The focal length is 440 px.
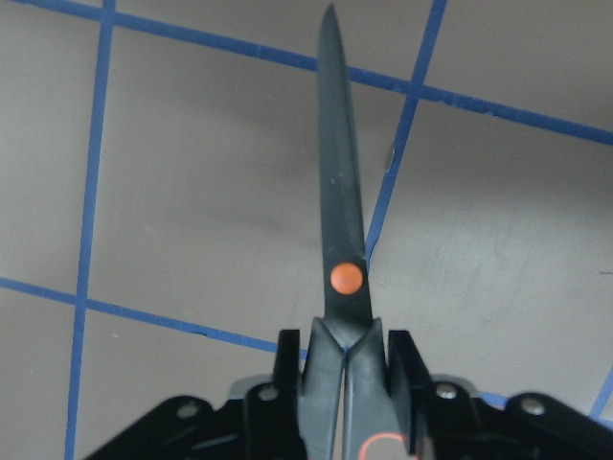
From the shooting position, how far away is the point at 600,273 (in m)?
0.365

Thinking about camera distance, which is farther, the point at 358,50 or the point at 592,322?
the point at 592,322

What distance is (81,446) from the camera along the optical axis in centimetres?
44.3

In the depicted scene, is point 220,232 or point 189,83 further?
point 220,232

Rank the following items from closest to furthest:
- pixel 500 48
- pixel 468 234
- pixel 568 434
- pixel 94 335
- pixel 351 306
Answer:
pixel 568 434
pixel 351 306
pixel 500 48
pixel 468 234
pixel 94 335

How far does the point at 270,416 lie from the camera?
0.106 metres

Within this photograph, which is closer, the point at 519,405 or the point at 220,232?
the point at 519,405

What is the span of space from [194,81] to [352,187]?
0.246m

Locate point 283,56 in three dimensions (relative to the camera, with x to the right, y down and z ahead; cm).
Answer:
(-2.0, -13.3, 34.0)

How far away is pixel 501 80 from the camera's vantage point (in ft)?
1.099

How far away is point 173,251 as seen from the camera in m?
0.382

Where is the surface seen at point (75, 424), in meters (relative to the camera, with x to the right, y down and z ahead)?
(-0.233, 0.193, 0.436)

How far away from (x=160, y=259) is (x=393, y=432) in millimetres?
290

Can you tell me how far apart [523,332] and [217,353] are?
0.888 ft

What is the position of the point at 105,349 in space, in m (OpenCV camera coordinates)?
(-0.191, 0.112, 0.412)

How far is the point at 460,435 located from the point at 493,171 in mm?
298

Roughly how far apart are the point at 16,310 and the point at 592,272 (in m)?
0.509

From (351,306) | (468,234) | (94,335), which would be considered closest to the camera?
(351,306)

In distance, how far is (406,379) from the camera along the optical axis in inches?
5.00

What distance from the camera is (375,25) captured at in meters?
0.331

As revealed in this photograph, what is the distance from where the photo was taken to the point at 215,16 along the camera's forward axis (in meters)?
0.337

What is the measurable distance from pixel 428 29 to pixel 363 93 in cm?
6.6

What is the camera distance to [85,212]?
380 mm
